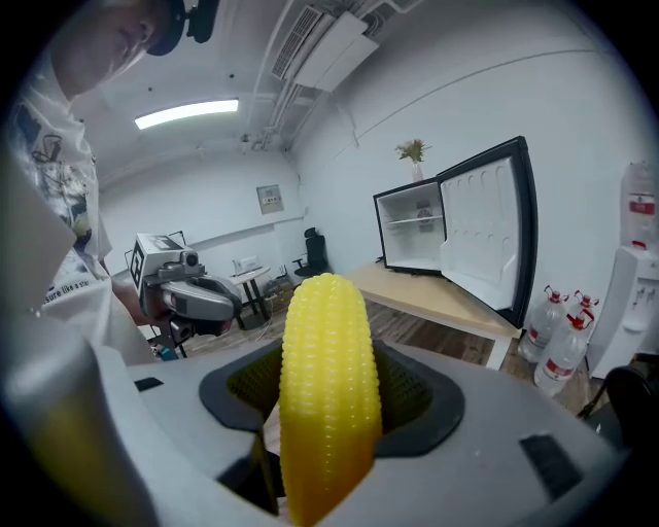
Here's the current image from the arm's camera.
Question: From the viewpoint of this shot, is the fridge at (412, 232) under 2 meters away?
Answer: yes

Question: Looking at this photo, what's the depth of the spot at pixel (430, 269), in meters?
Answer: about 0.73 meters

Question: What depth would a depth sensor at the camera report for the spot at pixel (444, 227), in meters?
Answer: about 0.57 meters

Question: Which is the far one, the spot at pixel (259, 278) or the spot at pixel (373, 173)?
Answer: the spot at pixel (259, 278)

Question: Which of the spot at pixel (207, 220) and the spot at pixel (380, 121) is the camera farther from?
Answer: the spot at pixel (207, 220)

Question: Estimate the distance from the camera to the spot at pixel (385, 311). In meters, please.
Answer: about 1.79 meters

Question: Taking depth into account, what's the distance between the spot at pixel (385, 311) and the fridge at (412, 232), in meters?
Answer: about 1.15 meters

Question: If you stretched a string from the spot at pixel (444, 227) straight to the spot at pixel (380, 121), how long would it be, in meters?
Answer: about 1.61 meters

